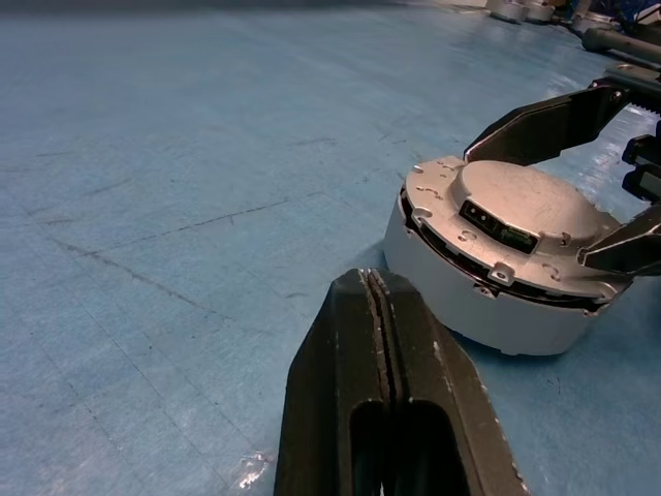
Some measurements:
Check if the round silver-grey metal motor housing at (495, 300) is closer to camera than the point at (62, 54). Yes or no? Yes
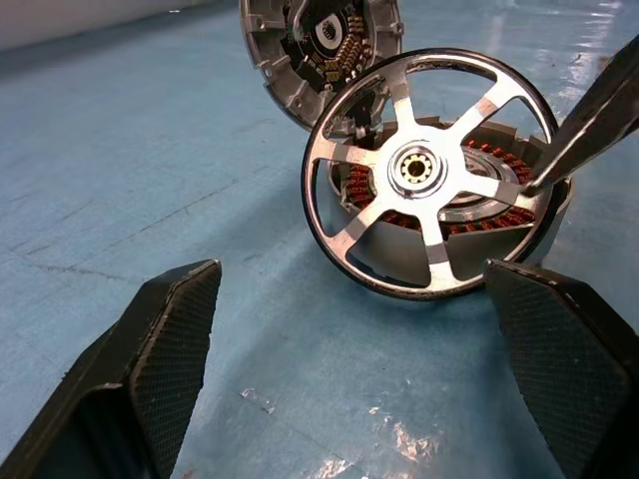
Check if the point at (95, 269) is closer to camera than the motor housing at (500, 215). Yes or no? No
